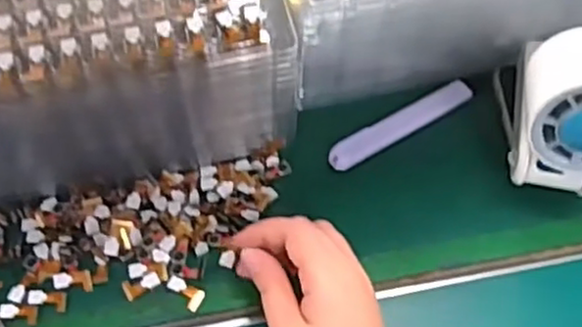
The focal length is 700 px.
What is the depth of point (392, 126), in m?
0.459
